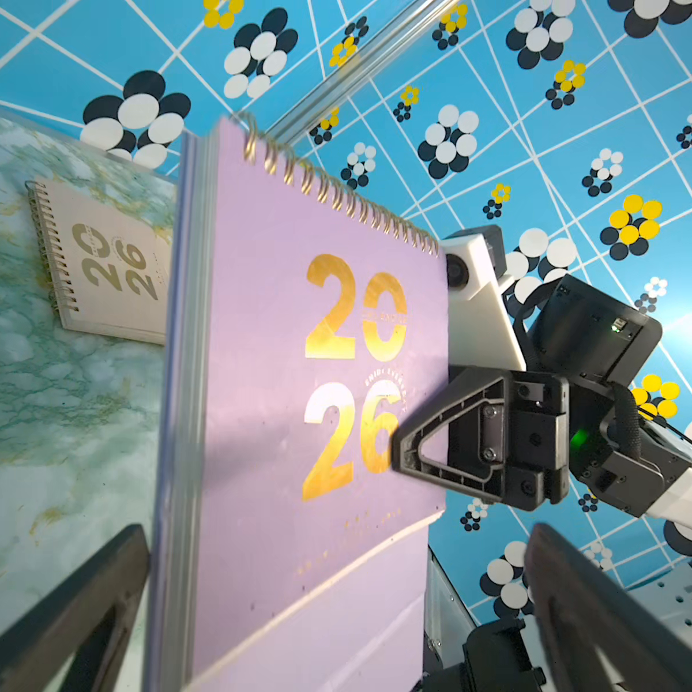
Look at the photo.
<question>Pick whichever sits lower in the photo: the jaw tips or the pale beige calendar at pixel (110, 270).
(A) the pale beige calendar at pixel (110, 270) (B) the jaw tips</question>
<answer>B</answer>
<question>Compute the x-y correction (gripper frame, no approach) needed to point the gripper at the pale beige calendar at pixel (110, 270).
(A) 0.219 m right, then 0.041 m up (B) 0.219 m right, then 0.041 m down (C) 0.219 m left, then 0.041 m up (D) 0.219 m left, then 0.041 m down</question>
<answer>D</answer>
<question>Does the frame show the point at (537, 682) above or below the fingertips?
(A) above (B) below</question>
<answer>B</answer>
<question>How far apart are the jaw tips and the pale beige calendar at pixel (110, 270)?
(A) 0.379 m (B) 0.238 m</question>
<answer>A</answer>
